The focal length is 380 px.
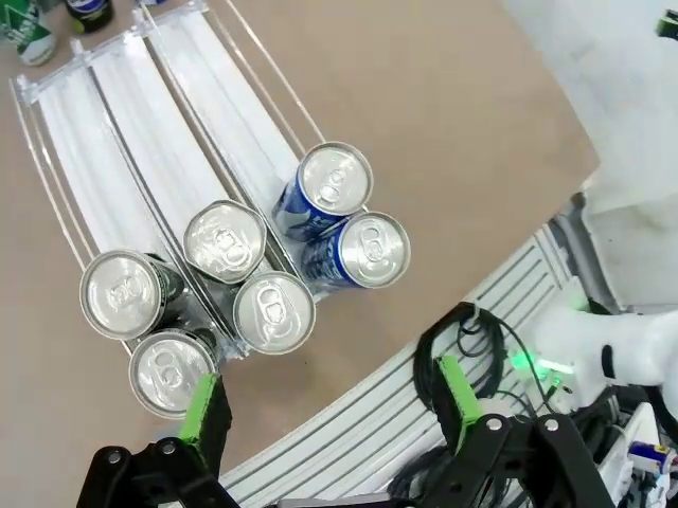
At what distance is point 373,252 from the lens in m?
0.252

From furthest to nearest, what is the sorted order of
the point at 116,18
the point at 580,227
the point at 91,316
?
the point at 580,227 > the point at 116,18 > the point at 91,316

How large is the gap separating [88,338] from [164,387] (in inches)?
7.08

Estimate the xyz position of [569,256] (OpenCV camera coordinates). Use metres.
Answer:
(1.138, -0.006, 1.636)

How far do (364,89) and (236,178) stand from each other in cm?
18.8

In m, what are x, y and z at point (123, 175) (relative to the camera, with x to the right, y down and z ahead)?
(-0.210, -0.082, 0.333)

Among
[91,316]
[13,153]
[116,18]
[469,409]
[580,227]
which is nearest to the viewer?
[469,409]

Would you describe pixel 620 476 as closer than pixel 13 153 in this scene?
No

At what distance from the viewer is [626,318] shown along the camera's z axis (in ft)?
1.585

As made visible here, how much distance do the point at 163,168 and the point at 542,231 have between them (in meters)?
0.655

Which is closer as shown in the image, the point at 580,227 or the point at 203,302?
the point at 203,302

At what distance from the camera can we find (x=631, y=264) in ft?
4.827

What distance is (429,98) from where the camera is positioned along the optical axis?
0.448 meters

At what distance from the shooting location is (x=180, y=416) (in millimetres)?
203

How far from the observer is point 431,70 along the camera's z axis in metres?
0.456

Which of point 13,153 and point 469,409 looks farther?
point 13,153

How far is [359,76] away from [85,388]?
459 mm

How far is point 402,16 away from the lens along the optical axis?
0.455m

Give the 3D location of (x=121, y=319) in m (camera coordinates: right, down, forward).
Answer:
(-0.126, 0.036, 0.199)

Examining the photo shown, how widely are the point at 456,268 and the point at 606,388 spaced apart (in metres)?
0.588

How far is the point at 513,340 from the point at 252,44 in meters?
0.606

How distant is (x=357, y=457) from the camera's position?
20.64 inches

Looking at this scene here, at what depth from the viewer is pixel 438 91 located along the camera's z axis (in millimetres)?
454
